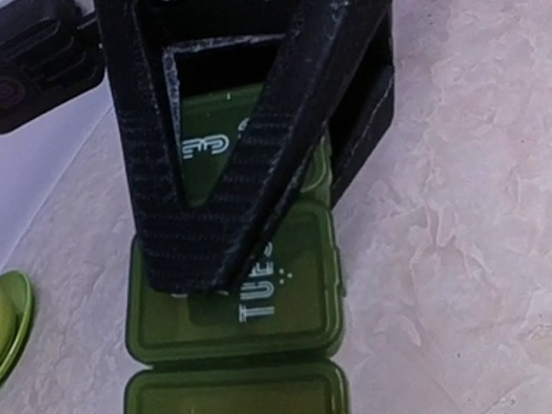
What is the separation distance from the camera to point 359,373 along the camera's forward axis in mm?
231

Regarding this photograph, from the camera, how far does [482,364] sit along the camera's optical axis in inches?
7.90

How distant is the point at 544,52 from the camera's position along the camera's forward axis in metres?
0.292

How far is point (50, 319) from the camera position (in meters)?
0.409

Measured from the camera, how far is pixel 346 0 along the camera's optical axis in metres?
0.087

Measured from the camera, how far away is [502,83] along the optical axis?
11.66 inches

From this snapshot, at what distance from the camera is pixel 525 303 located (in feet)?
0.677

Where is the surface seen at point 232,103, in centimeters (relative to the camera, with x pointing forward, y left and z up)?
(10.2, 0.9, 2.1)

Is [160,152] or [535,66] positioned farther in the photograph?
[535,66]

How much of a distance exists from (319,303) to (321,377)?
1.2cm

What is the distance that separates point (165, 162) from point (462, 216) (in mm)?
204

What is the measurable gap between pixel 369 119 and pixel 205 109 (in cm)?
4.3

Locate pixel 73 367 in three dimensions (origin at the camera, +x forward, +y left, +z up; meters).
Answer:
(0.351, 0.154, -0.122)

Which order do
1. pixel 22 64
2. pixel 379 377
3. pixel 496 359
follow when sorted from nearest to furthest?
1. pixel 22 64
2. pixel 496 359
3. pixel 379 377

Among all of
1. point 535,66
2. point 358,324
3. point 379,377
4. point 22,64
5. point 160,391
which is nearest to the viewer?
point 160,391

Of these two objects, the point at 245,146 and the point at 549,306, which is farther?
the point at 549,306

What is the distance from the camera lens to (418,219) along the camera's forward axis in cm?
26.9

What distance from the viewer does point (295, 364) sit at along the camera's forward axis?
8.2cm

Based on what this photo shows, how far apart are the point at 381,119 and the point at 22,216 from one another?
58.6cm

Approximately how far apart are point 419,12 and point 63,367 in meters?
0.411

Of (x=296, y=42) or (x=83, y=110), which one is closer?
(x=296, y=42)

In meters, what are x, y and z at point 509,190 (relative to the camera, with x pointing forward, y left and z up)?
(0.248, -0.123, 0.010)

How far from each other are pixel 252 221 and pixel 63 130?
24.93 inches
